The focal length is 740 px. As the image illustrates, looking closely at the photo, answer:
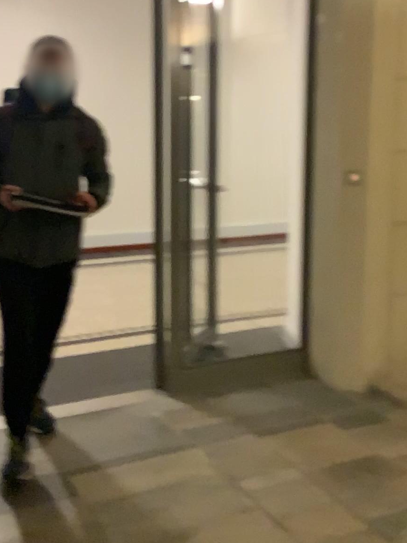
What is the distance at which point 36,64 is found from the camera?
3.08m

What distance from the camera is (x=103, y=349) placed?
15.3ft

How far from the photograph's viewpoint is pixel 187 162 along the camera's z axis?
12.3 ft

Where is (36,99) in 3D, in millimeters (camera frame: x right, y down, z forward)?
(-713, -732, 3128)

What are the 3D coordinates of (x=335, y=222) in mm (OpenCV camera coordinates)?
(732, -270, 4118)

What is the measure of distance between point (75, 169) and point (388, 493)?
1.85 meters

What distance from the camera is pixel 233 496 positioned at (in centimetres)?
302

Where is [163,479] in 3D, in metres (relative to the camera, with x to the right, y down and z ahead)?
(-0.16, 0.85, 3.16)

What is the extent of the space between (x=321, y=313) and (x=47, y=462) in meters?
1.77

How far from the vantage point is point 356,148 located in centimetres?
393

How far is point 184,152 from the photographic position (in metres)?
3.74

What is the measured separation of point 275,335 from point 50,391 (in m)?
1.40

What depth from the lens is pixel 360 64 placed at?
3.82 m

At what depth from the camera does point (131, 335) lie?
4773mm

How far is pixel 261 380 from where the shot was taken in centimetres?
420
